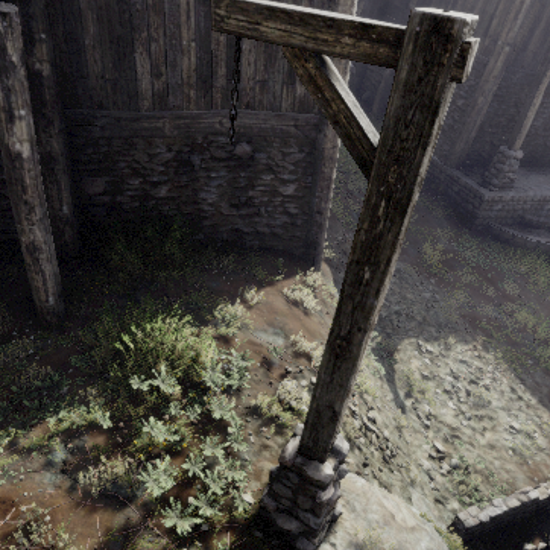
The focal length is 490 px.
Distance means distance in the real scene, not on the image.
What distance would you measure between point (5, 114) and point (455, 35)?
17.1 ft

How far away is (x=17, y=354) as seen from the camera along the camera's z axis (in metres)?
6.56

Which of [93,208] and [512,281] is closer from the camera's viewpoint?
[93,208]

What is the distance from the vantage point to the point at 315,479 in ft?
14.2

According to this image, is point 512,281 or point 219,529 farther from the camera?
point 512,281

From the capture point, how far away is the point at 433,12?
104 inches

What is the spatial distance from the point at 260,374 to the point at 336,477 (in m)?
2.57

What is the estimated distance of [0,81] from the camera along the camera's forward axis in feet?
18.8

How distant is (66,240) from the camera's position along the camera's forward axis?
8.74 meters

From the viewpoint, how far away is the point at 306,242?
10.5 m

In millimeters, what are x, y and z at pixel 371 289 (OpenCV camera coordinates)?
(665, 125, 3421)

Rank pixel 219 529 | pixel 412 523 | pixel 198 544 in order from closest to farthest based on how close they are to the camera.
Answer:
pixel 198 544 → pixel 219 529 → pixel 412 523

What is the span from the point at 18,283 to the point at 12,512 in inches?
172

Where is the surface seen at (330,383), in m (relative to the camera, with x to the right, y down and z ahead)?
(0.45, 0.92, 3.96)

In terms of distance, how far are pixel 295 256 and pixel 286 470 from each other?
6404 millimetres

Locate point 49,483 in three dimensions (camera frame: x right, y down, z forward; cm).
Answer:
(-251, 233, 505)

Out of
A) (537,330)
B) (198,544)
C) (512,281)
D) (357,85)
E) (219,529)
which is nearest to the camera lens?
(198,544)

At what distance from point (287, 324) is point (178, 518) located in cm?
429

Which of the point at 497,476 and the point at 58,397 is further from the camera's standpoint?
the point at 497,476

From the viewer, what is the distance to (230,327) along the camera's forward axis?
7849 mm

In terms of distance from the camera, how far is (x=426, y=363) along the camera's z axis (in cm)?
1124

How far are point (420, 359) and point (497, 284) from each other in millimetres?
4592

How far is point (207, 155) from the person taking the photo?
358 inches
